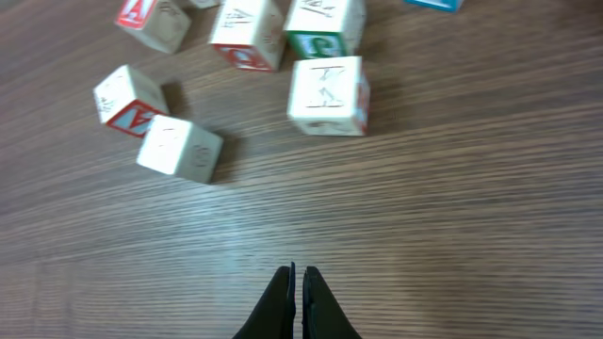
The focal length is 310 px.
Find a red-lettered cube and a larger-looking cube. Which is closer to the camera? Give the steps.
Red-lettered cube: pixel (128, 95), depth ≈ 19.0 cm
Larger-looking cube: pixel (330, 97), depth ≈ 13.9 cm
Compare the depths: 13.9 < 19.0
Closer: larger-looking cube
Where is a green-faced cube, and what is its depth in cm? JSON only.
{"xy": [325, 22], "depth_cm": 14.9}
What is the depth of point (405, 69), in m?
0.159
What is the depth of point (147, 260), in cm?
19.3
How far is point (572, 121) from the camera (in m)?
0.128
